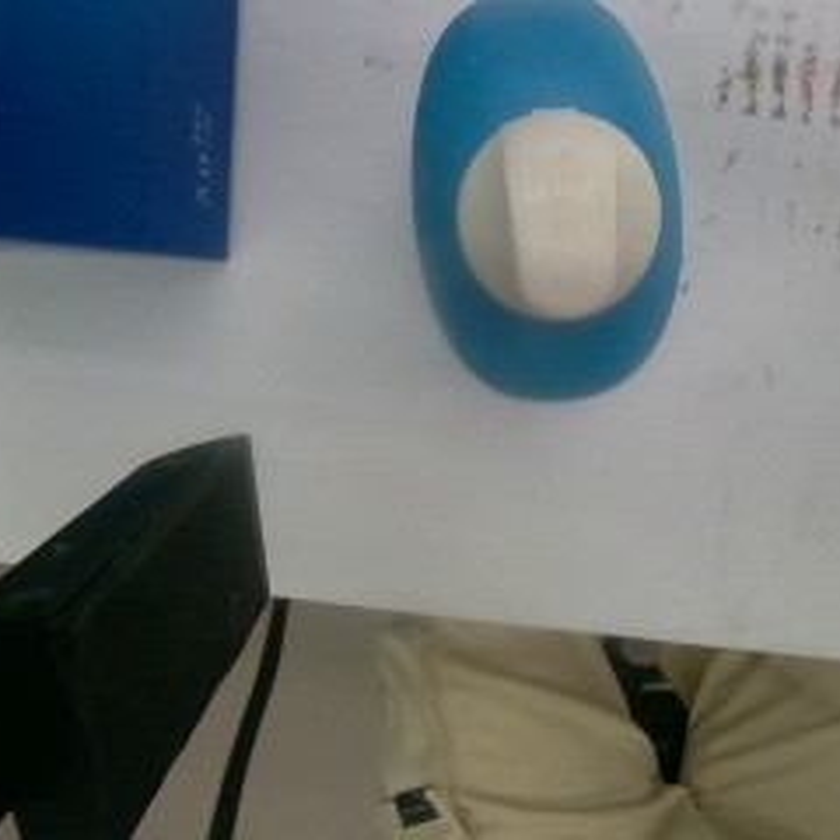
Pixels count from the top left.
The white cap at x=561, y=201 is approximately 3.2 cm in width.
